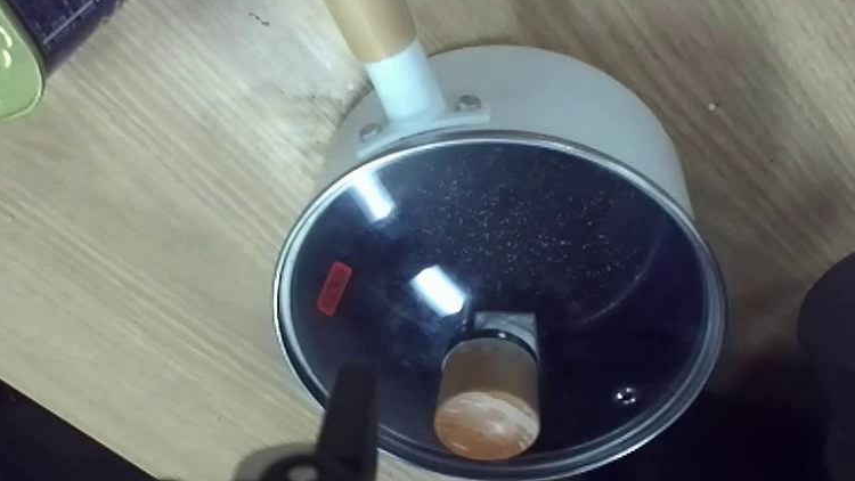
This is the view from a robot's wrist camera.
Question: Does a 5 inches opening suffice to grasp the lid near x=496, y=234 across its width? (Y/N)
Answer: N

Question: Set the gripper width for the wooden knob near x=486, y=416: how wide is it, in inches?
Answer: About 1.3 inches, judging by the image.

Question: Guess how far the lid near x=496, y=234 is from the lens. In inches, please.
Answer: Close to 11.3 inches.

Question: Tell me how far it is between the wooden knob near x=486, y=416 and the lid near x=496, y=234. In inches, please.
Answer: Just about 2.5 inches.

